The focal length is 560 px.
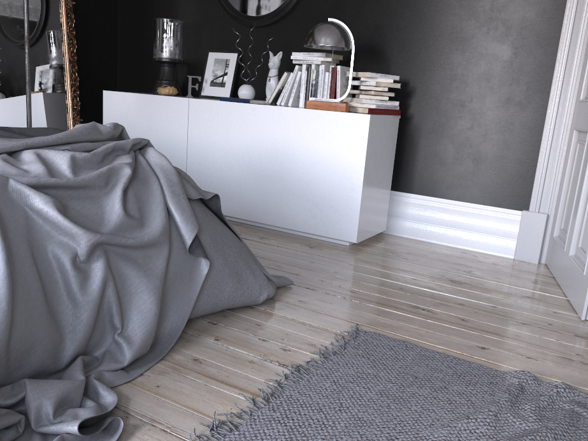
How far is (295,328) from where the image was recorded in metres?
2.41

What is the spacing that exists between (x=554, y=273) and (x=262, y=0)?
2.97 m

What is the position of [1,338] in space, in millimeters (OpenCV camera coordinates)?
(-827, 334, 1575)

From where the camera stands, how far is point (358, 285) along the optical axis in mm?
3049

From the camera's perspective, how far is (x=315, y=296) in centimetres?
282

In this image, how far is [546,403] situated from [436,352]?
1.51ft

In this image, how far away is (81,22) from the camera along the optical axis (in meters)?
5.02

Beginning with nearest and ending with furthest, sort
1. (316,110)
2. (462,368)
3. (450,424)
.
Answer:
(450,424), (462,368), (316,110)

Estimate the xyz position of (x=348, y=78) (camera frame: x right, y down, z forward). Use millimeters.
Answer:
(389, -1018, 4084)

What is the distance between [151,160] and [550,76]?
2.64 m

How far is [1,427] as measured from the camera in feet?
4.71

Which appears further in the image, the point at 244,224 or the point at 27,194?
the point at 244,224

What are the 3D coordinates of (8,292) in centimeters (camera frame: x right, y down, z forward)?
(-82, 21, 160)

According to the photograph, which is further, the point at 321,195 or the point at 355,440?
the point at 321,195

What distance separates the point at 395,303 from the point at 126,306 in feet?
4.51

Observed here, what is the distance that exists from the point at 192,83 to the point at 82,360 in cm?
366

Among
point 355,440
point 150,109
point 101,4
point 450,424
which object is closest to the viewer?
point 355,440

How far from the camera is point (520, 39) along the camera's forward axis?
3692 millimetres

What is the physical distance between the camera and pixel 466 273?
136 inches

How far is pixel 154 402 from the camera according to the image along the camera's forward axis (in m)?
1.76

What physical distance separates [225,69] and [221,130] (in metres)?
0.88

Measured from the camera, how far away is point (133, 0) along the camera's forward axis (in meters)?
5.23

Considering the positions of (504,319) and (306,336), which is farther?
(504,319)
